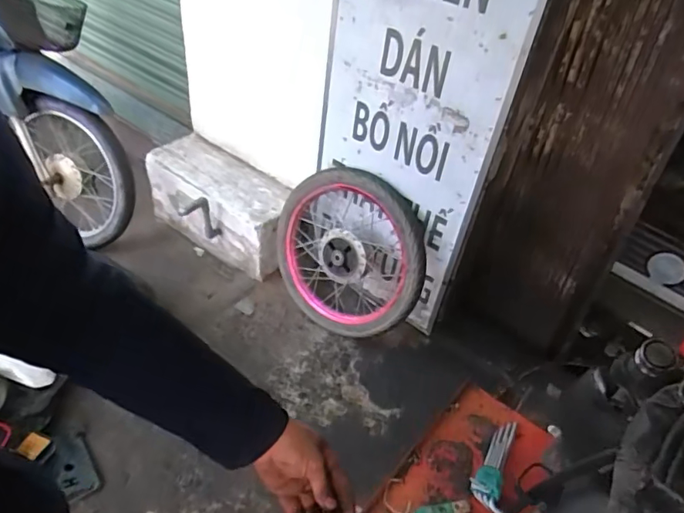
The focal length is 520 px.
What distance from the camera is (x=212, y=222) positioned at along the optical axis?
5.997 feet

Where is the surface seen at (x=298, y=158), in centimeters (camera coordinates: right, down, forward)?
(-15.9, -35.6, 190.4)

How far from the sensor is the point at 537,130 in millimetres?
1427

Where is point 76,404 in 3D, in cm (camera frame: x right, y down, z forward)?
(-70.7, 39.5, 141.3)

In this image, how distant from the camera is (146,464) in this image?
1366mm

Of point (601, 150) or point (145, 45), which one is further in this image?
point (145, 45)

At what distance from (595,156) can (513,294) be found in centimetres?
52.5

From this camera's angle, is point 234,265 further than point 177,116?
No

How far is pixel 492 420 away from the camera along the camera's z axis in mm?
1086

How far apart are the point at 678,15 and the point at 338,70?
0.823 metres

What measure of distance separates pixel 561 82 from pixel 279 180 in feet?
3.312

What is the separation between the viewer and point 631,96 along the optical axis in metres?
1.254

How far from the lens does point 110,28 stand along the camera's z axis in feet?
7.272

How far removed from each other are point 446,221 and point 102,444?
3.618 feet

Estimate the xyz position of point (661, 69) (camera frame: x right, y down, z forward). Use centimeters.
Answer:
(74.2, -43.4, 119.8)

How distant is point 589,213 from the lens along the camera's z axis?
4.852 feet

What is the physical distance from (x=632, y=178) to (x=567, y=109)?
0.250 metres

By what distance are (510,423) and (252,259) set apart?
1.067m

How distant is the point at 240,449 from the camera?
549 mm

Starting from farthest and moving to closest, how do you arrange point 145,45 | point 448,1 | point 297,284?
1. point 145,45
2. point 297,284
3. point 448,1

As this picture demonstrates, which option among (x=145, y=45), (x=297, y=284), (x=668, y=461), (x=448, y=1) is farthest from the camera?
(x=145, y=45)

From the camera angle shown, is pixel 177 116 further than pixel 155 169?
Yes

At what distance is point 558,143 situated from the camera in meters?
1.407
